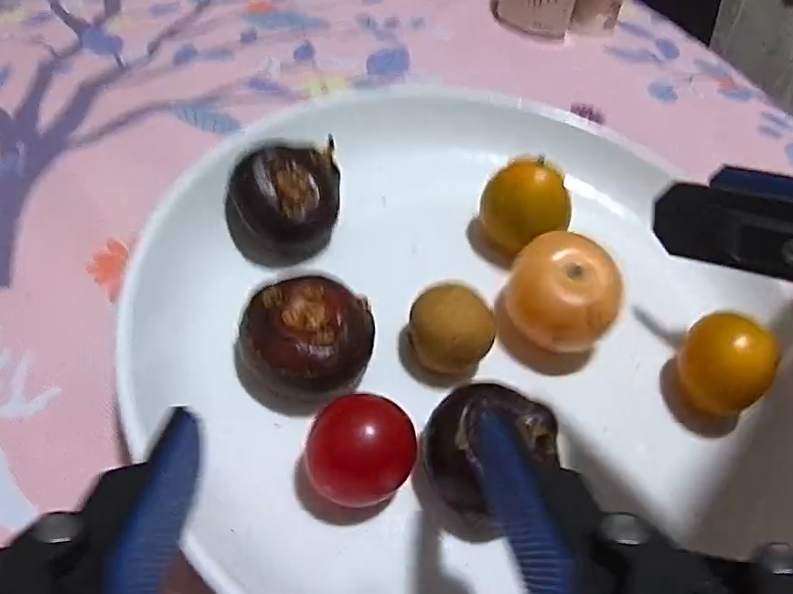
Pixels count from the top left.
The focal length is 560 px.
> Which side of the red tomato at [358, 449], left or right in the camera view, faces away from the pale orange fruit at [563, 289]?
left
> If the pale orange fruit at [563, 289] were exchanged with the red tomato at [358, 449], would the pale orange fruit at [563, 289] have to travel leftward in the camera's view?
yes
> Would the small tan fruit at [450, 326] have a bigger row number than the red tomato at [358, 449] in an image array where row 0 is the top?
no
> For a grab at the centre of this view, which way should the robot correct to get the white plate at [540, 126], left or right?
right
